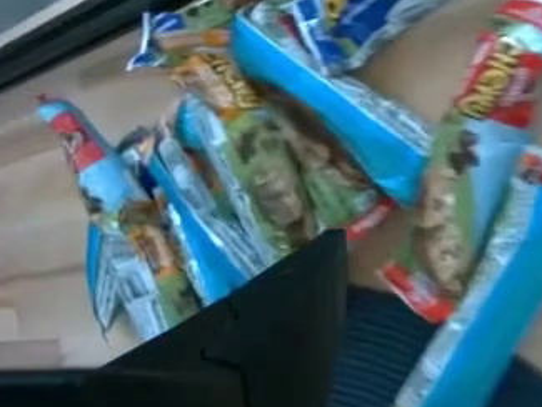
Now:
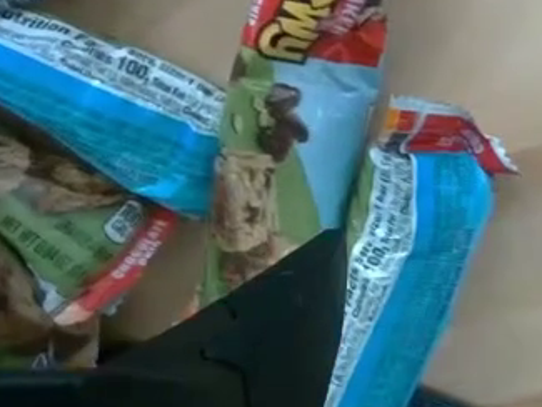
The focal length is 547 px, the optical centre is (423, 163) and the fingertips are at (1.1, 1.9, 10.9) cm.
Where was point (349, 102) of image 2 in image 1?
[507, 147]
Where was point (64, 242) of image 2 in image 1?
[334, 203]
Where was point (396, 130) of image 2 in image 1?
[528, 167]
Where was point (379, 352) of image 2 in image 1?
[493, 311]
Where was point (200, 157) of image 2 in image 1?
[415, 168]
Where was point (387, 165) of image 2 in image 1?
[520, 188]
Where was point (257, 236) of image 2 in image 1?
[438, 218]
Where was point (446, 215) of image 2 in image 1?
out of view
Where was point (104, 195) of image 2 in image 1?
[358, 182]
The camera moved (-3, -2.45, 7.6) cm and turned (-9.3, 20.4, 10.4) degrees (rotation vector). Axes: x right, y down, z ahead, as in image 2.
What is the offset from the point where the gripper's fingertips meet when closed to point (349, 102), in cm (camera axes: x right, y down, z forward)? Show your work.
Same point in image 1: (507, 147)
Lens distortion: small
With the camera's turn undone = (507, 147) rotated by (9.3, -20.4, -10.4) degrees = (298, 58)
Shift in x = 298 - 349 = -51 px
Pixels from centre = 298 - 423 = -125 px
Depth = (focal length · move right - pixels from centre · move ahead) / shift = (547 · (-3) - (-125) · 7.6) / (-51) = (-1641 - (-950)) / (-51) = -691 / (-51) = 13.5 cm
Right of the camera = (x - centre x) · depth / focal length = (349 - 423) · 13.5 / 547 = -1.8 cm
Down from the camera = (y - centre y) · depth / focal length = (102 - 163) · 13.5 / 547 = -1.5 cm
From the fingertips = (right, down, depth) - fingertips = (-1.8, -1.5, 13.5) - (1.1, 1.9, 10.9) = (-2.9, -3.4, 2.6) cm
If I closed now, would that point be between the fingertips? no
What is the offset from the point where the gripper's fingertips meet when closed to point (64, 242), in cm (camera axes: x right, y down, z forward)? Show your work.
Same point in image 1: (334, 203)
Lens distortion: small
With the camera's turn undone = (334, 203) rotated by (9.3, -20.4, -10.4) degrees = (115, 150)
Shift in y = 150 - 242 = -92 px
Pixels from centre = 150 - 163 = -13 px
Depth = (focal length · move down - pixels from centre · move ahead) / shift = (547 · (-2.45) - (-13) · 7.6) / (-92) = (-1340.15 - (-98.8)) / (-92) = -1241.35 / (-92) = 13.5 cm
Right of the camera = (x - centre x) · depth / focal length = (64 - 423) · 13.5 / 547 = -8.9 cm
Down from the camera = (y - centre y) · depth / focal length = (242 - 163) · 13.5 / 547 = 1.9 cm
From the fingertips = (right, down, depth) - fingertips = (-8.9, 1.9, 13.5) - (1.1, 1.9, 10.9) = (-10.0, 0.0, 2.6) cm
If I closed now, would that point be between the fingertips? no
